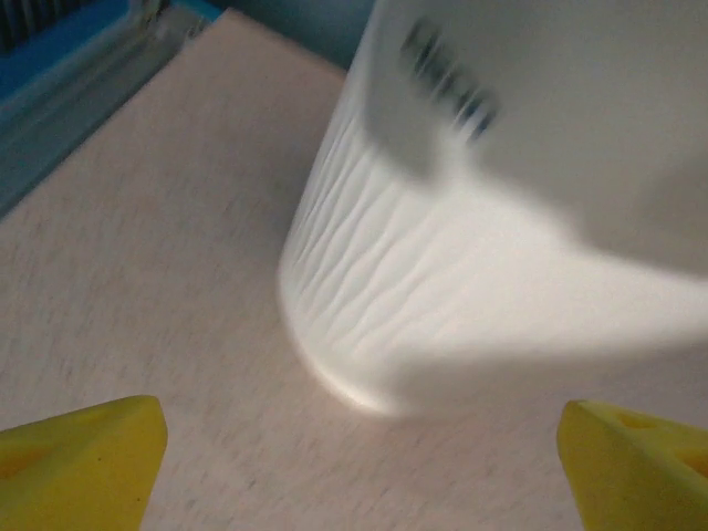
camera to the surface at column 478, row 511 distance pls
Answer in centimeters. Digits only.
30.8
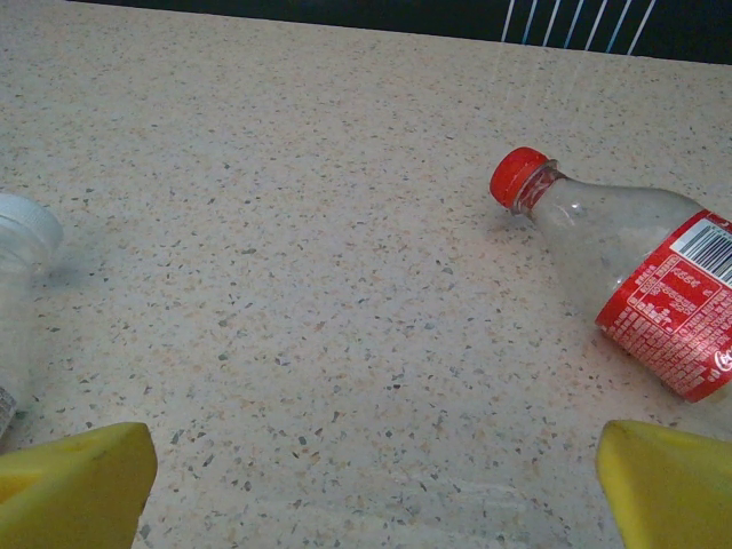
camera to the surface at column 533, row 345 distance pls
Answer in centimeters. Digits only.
19.8
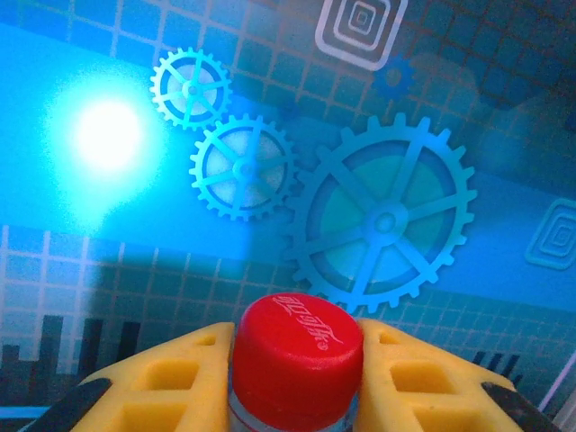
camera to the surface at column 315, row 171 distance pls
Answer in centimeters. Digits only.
42.6
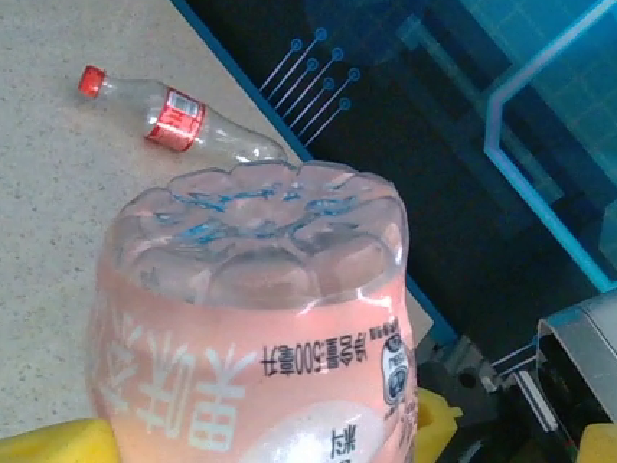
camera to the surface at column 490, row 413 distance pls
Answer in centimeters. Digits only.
18.7
